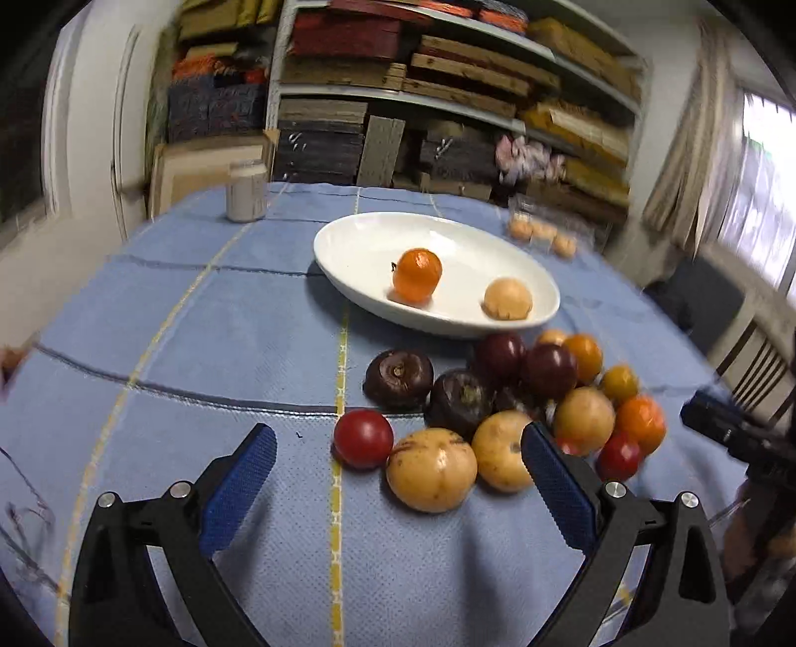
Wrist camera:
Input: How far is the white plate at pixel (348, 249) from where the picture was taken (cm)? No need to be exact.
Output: 34 cm
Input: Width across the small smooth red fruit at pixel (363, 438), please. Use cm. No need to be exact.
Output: 3 cm
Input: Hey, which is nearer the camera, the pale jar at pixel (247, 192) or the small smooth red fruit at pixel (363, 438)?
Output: the small smooth red fruit
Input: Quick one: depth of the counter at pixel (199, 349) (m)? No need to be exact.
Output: 0.20 m
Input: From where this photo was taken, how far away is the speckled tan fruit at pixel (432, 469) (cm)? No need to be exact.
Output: 13 cm
